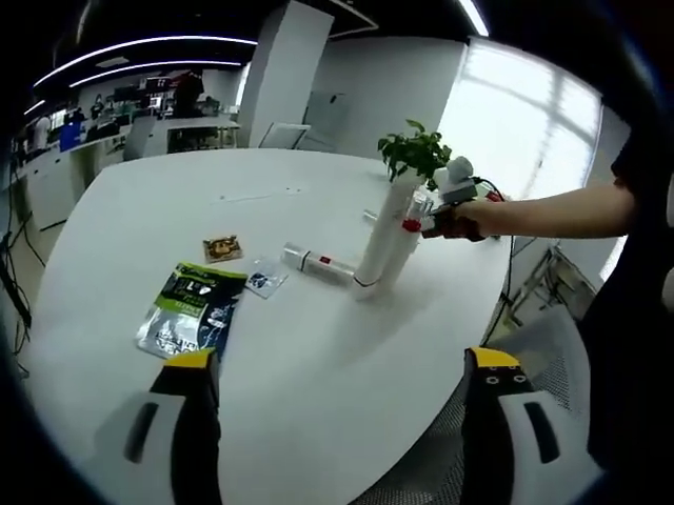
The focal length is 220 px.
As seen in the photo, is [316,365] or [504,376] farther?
[316,365]

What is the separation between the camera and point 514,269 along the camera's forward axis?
176.6 centimetres

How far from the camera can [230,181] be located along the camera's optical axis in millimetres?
584

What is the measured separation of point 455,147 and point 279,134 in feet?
6.396

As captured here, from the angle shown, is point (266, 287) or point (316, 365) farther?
point (266, 287)

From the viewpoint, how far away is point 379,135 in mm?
2630

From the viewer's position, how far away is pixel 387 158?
1048 mm

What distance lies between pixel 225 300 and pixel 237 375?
0.352 feet

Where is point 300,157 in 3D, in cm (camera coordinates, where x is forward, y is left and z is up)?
(104.6, 20.8, 47.8)

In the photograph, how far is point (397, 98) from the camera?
2.299 meters

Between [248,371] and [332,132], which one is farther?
[332,132]

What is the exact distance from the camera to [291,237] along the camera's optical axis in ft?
1.410

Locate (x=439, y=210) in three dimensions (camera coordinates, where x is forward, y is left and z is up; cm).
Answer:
(34.5, -16.6, 6.8)

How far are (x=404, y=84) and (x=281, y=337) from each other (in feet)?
10.101

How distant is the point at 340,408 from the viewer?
0.191 m

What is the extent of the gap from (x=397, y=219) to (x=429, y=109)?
2.643 m

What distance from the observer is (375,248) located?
287mm

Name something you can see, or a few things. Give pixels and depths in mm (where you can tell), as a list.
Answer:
- plant (416, 153): 872 mm
- tall white vase (384, 242): 281 mm
- small gold packet (222, 248): 342 mm
- green packet (195, 305): 234 mm
- clear sachet (265, 279)
